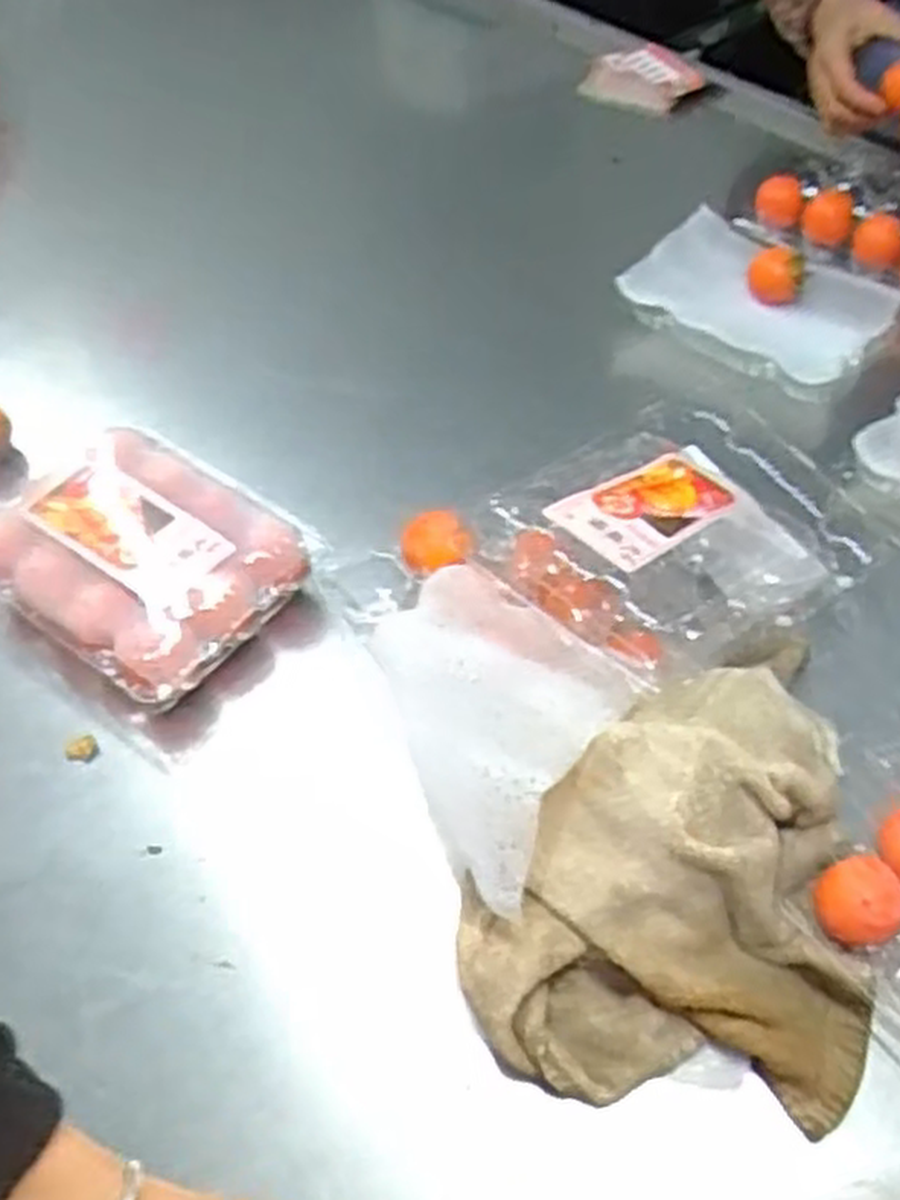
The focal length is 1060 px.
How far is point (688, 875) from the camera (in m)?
0.491
